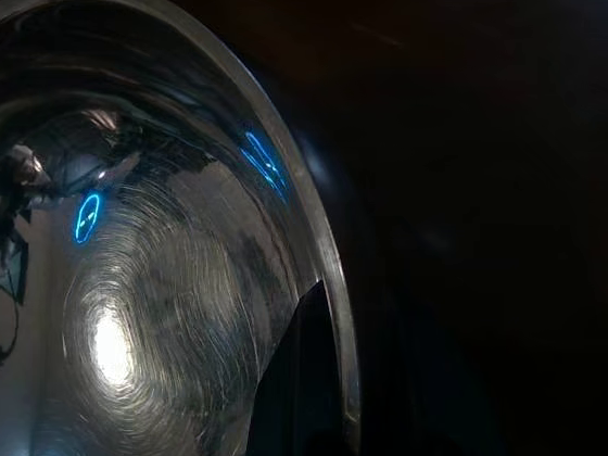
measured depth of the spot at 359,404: 2.6 inches
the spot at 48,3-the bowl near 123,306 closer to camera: the spot at 48,3
